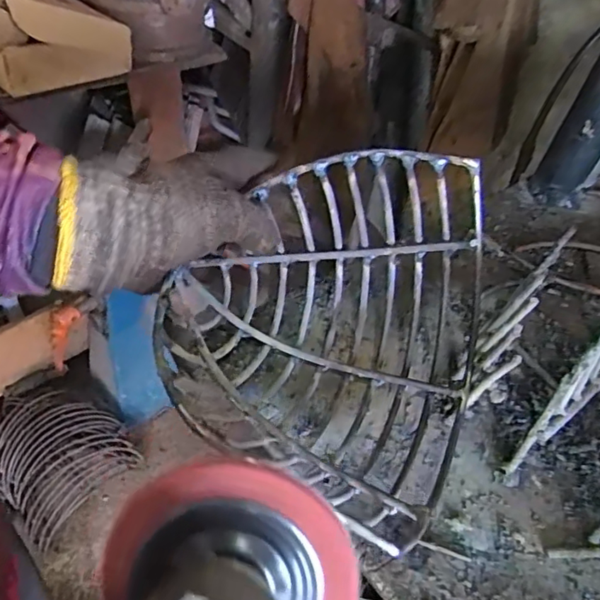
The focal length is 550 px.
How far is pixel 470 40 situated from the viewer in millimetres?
921

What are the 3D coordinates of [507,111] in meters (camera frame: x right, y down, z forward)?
(0.452, -0.411, 1.189)

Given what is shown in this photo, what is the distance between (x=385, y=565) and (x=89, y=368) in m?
1.14

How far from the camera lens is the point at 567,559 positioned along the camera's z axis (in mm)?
322

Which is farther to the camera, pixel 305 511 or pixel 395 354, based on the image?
pixel 395 354

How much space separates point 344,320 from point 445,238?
98mm

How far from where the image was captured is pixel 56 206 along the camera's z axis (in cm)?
29.1

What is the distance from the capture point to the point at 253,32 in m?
1.04

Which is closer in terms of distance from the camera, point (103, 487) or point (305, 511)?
point (305, 511)

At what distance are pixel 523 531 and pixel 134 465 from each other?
102.4cm

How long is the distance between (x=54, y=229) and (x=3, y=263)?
0.03 m

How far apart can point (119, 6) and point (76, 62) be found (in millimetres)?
180

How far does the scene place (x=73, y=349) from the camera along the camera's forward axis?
130.6cm

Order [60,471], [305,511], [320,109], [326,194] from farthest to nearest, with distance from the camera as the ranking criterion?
[60,471] → [320,109] → [326,194] → [305,511]

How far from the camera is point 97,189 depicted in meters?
0.30

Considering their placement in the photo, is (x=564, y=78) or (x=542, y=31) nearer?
(x=564, y=78)

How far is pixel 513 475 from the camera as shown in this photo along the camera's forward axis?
0.35 metres

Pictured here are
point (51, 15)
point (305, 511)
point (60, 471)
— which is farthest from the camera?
point (60, 471)

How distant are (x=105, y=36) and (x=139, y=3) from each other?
0.12 m

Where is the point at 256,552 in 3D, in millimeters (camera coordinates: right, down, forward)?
(-17, 97, 209)

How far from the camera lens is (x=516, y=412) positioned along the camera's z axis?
38.9cm

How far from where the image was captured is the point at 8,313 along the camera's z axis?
1.23m

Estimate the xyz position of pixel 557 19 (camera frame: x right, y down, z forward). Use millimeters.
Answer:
(474, -517, 1005)
